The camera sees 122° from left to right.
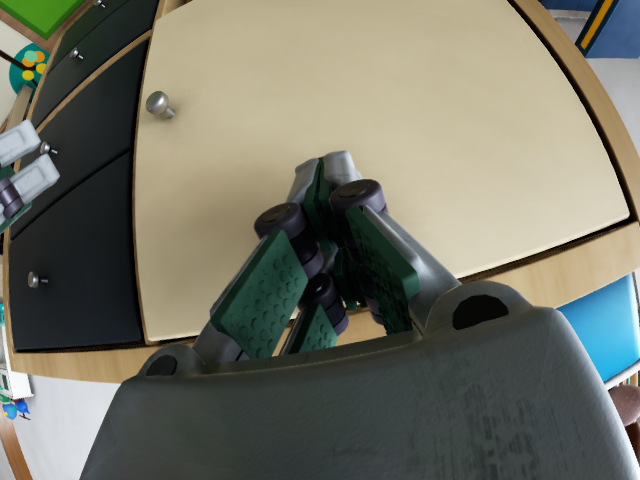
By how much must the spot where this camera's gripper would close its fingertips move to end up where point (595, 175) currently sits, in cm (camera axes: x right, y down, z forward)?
(16.8, -3.3, 0.3)

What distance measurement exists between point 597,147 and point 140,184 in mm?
328

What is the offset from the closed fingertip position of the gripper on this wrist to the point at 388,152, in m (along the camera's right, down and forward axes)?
(0.030, -0.041, 0.032)

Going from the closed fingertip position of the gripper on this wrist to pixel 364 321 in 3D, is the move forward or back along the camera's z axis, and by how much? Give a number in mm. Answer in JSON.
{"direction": "forward", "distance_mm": 26}

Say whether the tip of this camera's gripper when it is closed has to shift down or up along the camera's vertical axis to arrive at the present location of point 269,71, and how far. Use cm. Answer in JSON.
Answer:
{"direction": "up", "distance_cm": 11.2}

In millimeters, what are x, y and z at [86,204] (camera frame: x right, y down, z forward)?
(-232, -35, 234)

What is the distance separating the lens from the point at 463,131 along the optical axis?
0.154m

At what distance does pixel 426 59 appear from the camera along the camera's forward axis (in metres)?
0.167

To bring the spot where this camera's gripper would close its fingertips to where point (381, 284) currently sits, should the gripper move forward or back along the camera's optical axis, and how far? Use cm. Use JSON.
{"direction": "back", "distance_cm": 5.8}

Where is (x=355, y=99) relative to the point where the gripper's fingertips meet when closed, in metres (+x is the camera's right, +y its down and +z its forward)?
(0.014, -0.078, 0.043)

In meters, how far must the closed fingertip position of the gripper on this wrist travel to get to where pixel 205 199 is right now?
0.097

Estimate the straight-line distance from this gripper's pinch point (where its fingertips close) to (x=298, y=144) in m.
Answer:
0.069

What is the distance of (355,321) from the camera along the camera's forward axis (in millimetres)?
156

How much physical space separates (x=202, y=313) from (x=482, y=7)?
1.014 feet

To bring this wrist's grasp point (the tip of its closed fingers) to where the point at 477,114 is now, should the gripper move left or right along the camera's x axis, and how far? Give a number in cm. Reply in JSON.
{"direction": "right", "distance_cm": 8.7}

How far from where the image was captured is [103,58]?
289mm

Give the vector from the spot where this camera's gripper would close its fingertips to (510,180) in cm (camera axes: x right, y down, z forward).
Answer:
(9.9, -2.5, 1.6)

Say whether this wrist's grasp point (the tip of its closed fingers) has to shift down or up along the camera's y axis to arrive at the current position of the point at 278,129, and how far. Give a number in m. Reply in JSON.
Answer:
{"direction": "up", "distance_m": 0.060}

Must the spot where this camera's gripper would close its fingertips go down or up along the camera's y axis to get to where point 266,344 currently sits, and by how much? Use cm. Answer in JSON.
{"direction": "down", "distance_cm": 3.4}

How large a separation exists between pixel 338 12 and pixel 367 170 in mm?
144
